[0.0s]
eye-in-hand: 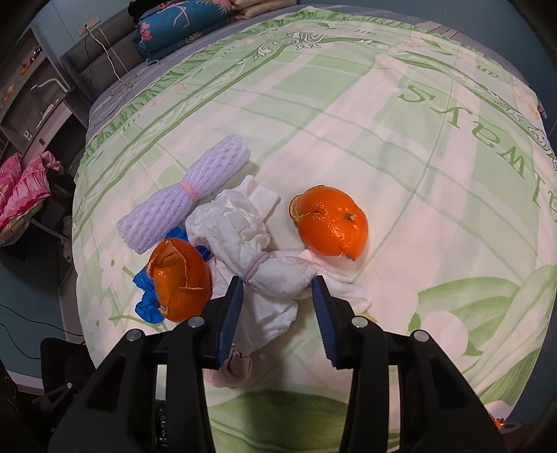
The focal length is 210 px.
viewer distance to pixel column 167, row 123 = 339 millimeters.
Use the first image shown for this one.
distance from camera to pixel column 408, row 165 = 181 millimeters.
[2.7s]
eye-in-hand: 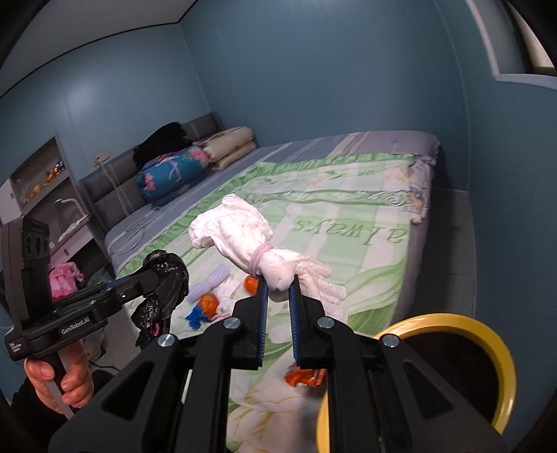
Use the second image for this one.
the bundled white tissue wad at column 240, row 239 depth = 128 millimeters.
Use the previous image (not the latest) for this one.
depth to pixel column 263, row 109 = 274 millimeters.
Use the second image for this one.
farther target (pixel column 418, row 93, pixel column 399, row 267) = Pixel column 418, row 93.
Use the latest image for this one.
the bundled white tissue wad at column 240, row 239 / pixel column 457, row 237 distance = 1308 millimeters.
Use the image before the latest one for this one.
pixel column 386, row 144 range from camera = 198 millimeters.
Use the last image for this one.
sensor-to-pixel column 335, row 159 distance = 1013 millimeters.
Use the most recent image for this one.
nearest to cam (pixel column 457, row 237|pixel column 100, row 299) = Pixel column 100, row 299.
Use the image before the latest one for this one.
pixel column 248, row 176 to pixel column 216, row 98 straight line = 253 millimeters.
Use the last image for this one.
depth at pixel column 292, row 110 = 1780 millimeters.
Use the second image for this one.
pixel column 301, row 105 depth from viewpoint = 1696 millimeters.
